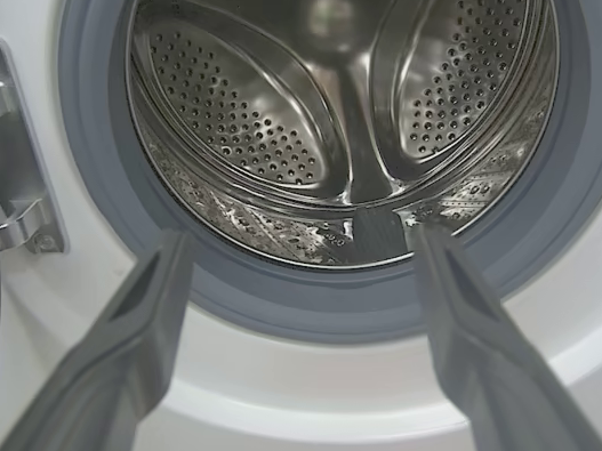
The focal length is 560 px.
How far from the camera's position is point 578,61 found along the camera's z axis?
331mm

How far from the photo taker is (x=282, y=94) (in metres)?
0.721

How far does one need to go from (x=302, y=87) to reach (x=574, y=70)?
41.8 centimetres

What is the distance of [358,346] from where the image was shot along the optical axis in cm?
42.5

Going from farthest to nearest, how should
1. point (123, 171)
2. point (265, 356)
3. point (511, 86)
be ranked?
point (511, 86)
point (265, 356)
point (123, 171)

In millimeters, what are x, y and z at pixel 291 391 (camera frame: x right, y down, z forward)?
(-7, 130, 446)

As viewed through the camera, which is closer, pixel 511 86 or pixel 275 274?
pixel 275 274

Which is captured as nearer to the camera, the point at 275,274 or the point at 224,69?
the point at 275,274

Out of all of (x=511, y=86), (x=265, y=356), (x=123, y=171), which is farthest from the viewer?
(x=511, y=86)

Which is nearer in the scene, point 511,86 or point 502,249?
point 502,249

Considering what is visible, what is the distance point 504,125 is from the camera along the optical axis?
71.4 cm

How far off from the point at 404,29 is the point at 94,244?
0.466 m

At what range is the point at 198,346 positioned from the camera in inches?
16.90

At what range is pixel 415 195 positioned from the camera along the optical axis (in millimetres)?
754

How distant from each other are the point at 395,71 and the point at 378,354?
0.404 meters

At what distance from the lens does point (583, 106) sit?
0.335 m

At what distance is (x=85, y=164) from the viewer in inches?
14.12

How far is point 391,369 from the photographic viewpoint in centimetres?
43.2

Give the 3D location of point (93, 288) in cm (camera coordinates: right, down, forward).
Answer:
(-14.9, 4.5, 40.8)

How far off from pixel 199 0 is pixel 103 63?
37.9 cm

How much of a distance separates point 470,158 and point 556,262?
373mm

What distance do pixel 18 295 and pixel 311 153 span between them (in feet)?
1.470

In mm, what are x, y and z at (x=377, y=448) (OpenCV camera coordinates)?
(59, 174, 445)
